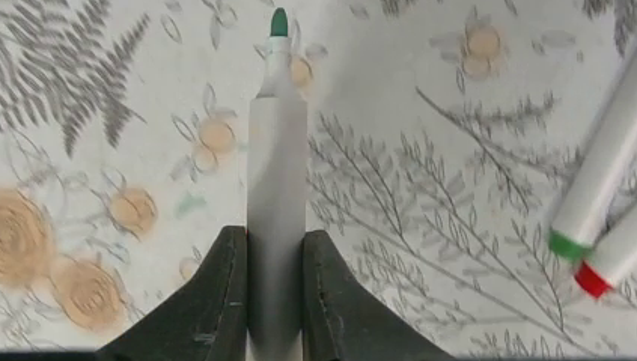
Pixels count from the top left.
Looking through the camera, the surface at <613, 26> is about 200 mm away.
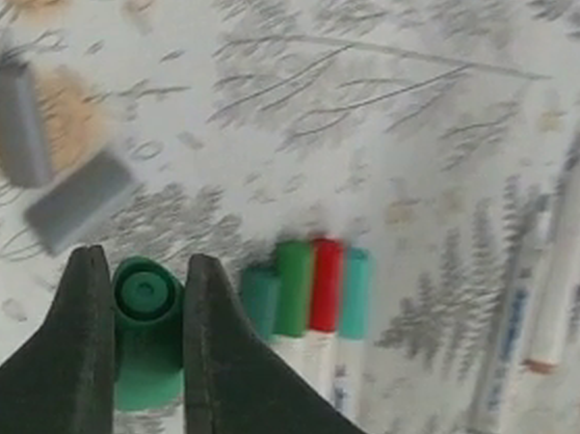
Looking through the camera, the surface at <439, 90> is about 325 mm away.
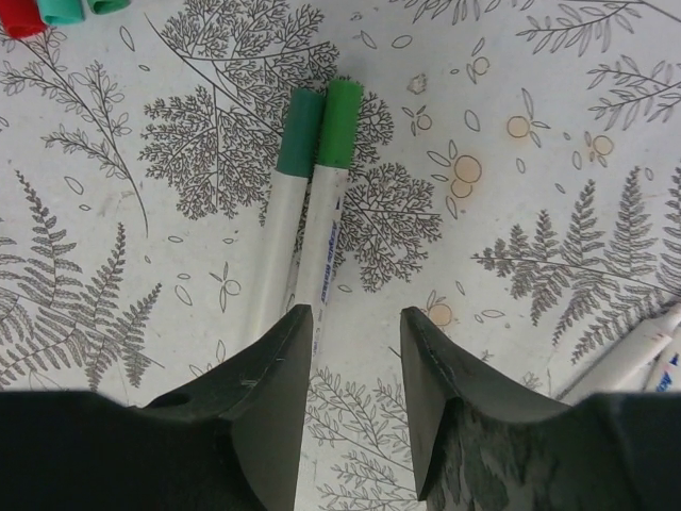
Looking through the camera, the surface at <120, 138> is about 178 mm away.
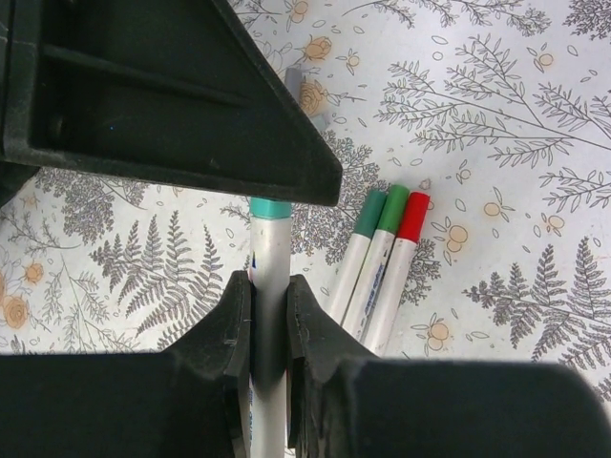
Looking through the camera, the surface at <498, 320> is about 245 mm away.
